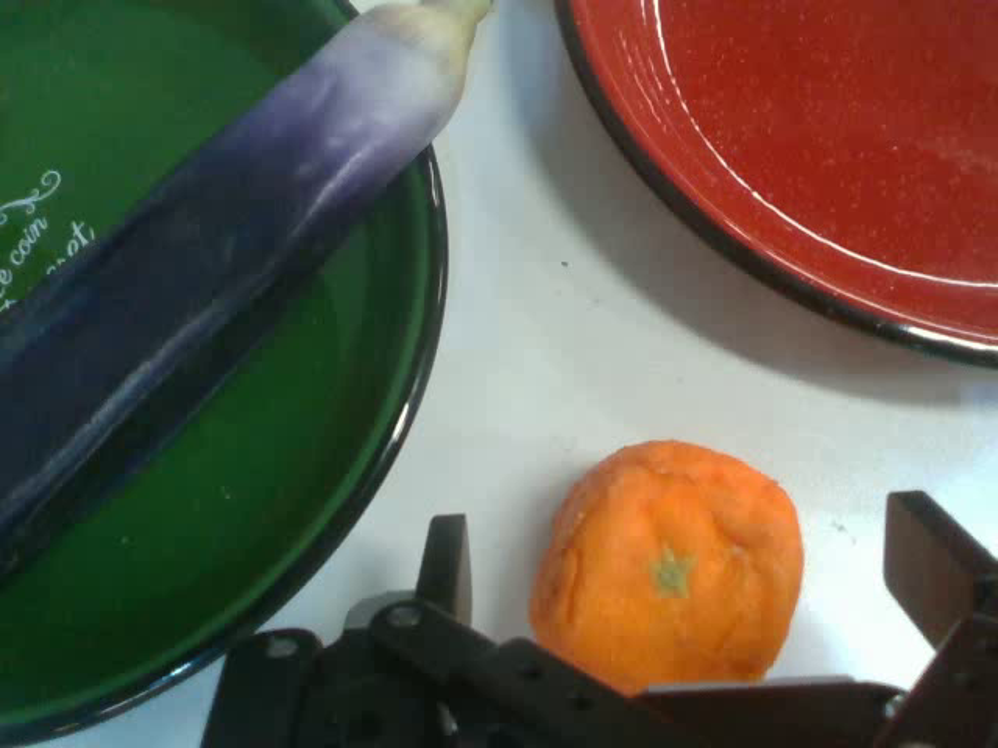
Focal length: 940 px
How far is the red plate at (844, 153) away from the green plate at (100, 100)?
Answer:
approx. 206 mm
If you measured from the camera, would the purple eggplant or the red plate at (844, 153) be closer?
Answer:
the purple eggplant
